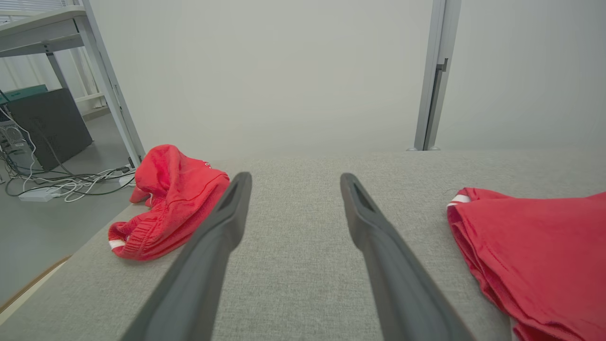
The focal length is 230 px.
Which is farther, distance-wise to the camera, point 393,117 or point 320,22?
point 393,117

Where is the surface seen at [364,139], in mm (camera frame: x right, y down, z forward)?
(202, -80, 745)

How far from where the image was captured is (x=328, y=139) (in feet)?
2.502

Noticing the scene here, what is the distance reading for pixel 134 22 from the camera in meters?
0.667

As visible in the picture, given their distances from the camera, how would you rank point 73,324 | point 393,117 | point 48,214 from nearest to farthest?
point 73,324 < point 393,117 < point 48,214

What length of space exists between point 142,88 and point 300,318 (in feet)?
2.859

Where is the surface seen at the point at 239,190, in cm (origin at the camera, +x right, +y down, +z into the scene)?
(-2.4, 1.0, 9.0)

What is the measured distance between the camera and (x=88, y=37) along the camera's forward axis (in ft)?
2.385

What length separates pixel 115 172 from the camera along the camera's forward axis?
1300mm

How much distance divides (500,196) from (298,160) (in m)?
0.306

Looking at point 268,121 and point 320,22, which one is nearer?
point 320,22

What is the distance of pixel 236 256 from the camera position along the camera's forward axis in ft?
0.827

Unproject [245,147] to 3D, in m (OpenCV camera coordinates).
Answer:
(-0.199, -0.059, 0.817)

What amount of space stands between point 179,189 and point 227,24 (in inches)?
21.85

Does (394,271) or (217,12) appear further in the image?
(217,12)

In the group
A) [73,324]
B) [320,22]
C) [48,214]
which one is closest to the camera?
[73,324]

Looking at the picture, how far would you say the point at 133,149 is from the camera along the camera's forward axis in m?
0.982

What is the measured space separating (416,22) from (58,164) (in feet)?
6.972

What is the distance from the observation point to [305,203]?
321mm

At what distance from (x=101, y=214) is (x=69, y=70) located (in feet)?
8.422

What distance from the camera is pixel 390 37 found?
1.987 feet

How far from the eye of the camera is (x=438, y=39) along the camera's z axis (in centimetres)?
59.7

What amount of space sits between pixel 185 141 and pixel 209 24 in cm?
40.2
